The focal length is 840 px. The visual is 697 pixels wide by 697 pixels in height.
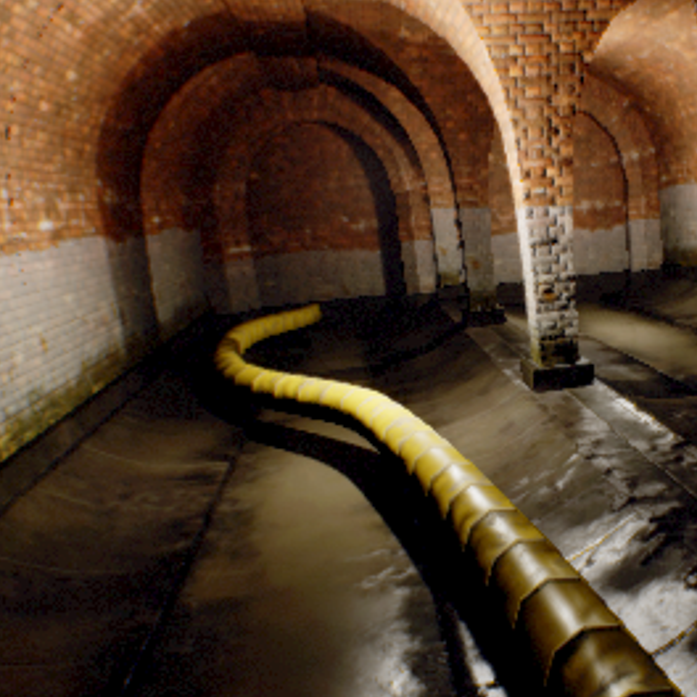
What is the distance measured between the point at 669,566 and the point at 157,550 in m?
3.84

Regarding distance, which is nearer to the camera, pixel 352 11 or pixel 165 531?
pixel 165 531

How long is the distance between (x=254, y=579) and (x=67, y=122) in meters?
5.70

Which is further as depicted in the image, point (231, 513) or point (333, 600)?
point (231, 513)

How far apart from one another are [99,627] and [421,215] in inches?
528

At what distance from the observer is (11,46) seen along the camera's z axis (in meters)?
7.73

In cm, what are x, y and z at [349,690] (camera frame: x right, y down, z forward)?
(3, 178, 440)

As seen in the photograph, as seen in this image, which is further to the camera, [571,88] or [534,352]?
[534,352]

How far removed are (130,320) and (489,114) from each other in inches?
227

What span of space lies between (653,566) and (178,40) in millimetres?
9225

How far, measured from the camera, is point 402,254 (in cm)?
1798

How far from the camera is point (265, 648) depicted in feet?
16.5

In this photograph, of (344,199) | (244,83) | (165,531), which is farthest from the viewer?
(344,199)

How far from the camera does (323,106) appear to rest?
17.4 metres

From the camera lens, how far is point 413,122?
54.9 feet

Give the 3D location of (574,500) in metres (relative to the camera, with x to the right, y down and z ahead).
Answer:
(1.55, 1.05, 5.57)

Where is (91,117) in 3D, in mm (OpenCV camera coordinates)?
(-2678, -2506, 10341)

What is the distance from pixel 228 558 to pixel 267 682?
193 centimetres

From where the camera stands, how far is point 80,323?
9.82m

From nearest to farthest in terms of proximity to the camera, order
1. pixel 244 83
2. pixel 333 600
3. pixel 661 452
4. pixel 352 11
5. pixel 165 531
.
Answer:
pixel 333 600 < pixel 661 452 < pixel 165 531 < pixel 352 11 < pixel 244 83

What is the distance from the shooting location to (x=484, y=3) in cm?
730

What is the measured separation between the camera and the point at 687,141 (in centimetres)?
1550

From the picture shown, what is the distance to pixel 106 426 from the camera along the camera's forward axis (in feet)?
30.9
